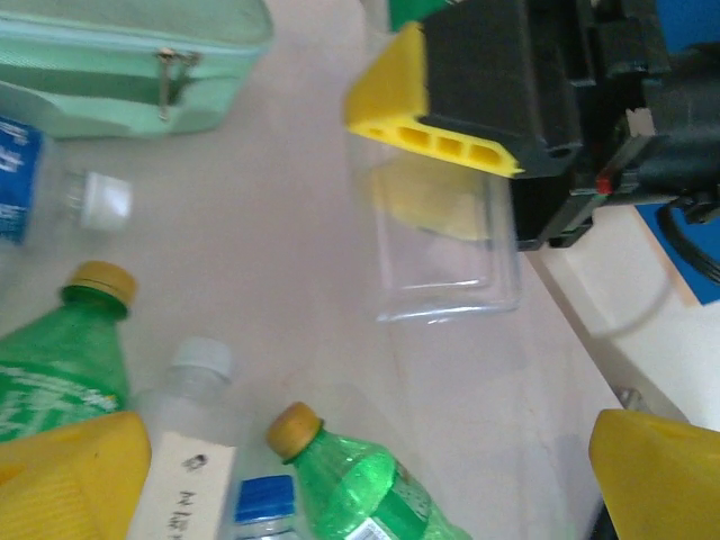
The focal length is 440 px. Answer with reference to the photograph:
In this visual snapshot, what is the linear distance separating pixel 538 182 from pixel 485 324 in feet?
0.991

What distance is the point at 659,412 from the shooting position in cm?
60.3

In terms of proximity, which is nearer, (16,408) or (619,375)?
(16,408)

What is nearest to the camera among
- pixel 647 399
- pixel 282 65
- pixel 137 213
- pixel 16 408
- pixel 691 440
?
pixel 691 440

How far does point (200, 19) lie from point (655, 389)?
2.222 feet

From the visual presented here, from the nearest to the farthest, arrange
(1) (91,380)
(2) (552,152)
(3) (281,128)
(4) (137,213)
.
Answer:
(2) (552,152) → (1) (91,380) → (4) (137,213) → (3) (281,128)

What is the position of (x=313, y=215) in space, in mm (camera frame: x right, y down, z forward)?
(-41, -47, 383)

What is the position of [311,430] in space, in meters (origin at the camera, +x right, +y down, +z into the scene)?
(-0.027, 0.089, 0.244)

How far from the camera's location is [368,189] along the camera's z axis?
0.161 metres

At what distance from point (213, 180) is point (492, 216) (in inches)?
9.59

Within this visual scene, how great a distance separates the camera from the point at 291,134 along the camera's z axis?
41.4 centimetres

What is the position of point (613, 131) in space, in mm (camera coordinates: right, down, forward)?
(79, -43, 137)

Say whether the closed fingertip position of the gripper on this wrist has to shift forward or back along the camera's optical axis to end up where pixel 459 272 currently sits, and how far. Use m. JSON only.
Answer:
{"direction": "forward", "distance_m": 0.062}

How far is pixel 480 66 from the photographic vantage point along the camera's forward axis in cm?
13.2

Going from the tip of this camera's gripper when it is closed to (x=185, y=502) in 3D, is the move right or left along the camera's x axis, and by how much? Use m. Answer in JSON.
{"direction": "left", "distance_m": 0.073}

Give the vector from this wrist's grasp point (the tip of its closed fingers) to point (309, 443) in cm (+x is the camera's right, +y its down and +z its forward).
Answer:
(-2.9, 6.1, 14.9)

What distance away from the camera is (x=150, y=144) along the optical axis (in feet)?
1.033

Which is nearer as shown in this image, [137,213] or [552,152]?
[552,152]

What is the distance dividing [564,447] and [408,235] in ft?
1.307

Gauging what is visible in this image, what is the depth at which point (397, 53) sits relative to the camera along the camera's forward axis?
0.141 meters

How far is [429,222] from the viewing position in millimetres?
157

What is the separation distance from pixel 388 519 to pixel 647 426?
0.185m

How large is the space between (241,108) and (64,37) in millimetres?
183

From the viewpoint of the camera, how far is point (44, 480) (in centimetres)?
6.7

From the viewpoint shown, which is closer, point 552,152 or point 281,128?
point 552,152

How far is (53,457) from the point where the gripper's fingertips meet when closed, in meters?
0.056

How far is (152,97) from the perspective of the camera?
0.865 feet
